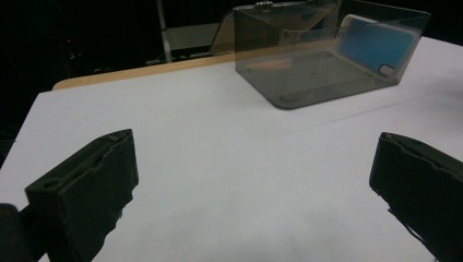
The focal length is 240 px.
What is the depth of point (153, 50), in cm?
166.0
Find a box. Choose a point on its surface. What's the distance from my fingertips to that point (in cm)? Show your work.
Where the fingertips would meet: at (251, 146), depth: about 11.4 cm
Box: at (323, 50), depth: about 27.4 cm
Ahead = object depth - fingertip depth = 27.4 - 11.4 = 16.0 cm
Right of the fingertips: about 9.7 cm
Down from the fingertips: about -10.1 cm
Distance = sqrt(ahead^2 + right^2 + down^2) = sqrt(16.0^2 + 9.7^2 + (-10.1)^2) = 21.3 cm
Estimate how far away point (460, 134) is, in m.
0.266
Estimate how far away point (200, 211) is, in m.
0.191
